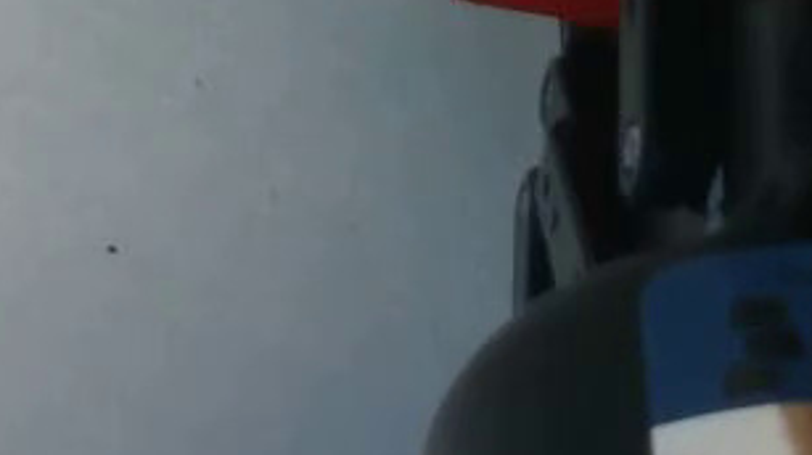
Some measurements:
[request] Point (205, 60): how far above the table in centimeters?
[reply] Approximately 0.0 centimeters
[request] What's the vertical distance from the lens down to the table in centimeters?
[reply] Approximately 23.1 centimeters
